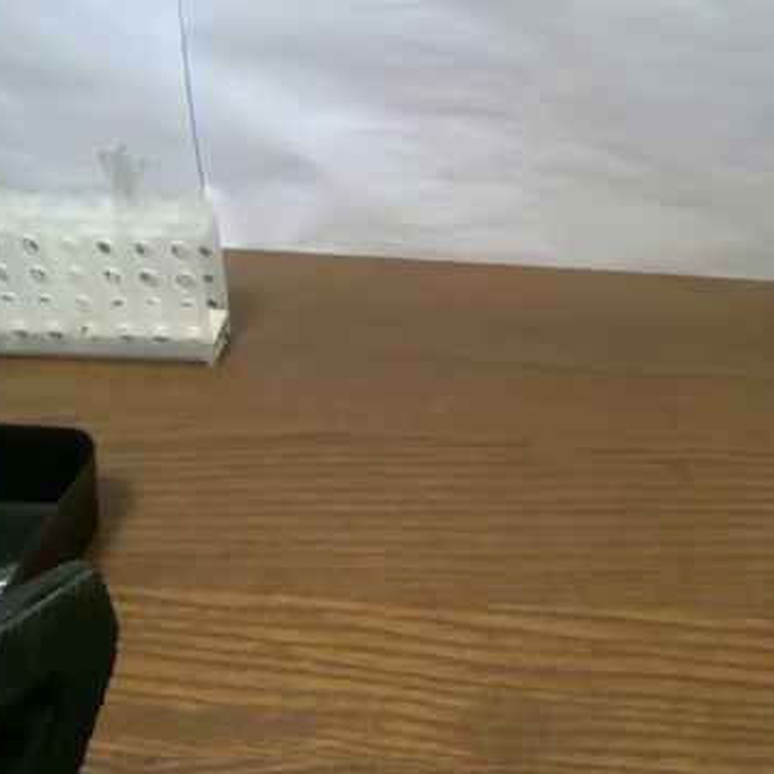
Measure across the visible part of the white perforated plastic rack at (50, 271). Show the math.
Real size: about 10.2 cm
Edge pixels: (57, 354), (61, 195)
Size in the image = sqrt((61 - 57)^2 + (354 - 195)^2) = 159 px
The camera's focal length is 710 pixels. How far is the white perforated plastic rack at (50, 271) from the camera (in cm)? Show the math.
Distance from the camera = focal length * real size / size in the image = 710 * 10.2 / 159 = 45.5 cm
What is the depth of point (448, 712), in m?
0.267
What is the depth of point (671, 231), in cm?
61.5
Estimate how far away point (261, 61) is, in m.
0.545
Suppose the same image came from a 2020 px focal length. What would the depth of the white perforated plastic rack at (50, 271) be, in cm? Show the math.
Distance from the camera = focal length * real size / size in the image = 2020 * 10.2 / 159 = 129.6 cm
